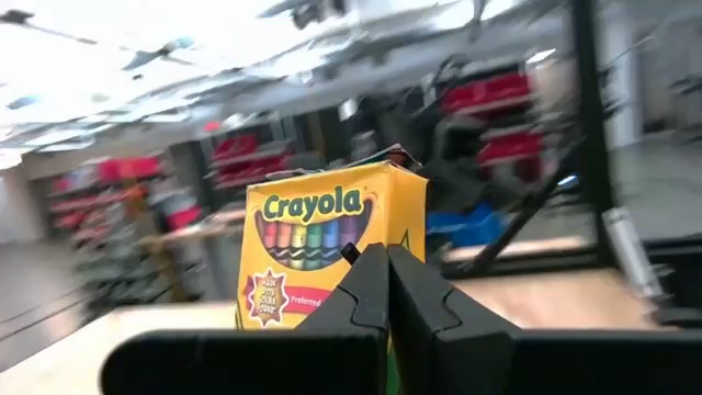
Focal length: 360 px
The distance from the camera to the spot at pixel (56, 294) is 2.97 m.
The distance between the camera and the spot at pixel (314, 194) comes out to 0.12 m.
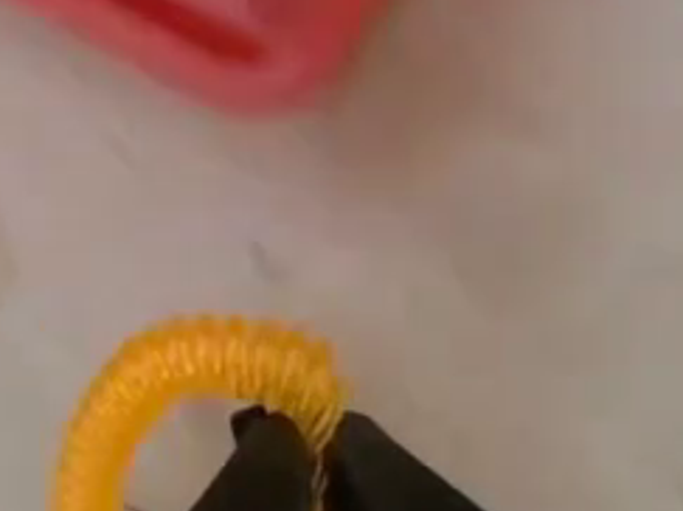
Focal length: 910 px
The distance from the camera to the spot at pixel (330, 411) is 0.11 m.
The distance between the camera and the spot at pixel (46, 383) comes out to 0.15 m.
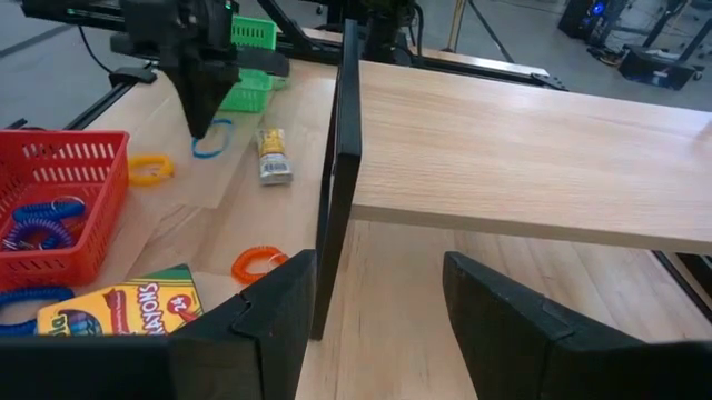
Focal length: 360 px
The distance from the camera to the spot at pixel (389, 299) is 0.32 m.
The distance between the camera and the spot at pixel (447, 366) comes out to 0.28 m.
